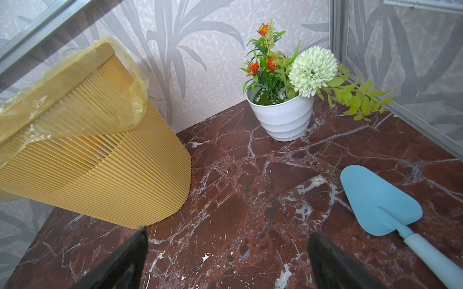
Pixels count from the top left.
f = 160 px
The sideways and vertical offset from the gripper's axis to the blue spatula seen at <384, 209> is 222 millimetres to the right and 86 millimetres down.
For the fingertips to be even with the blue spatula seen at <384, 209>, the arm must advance 99 millimetres.
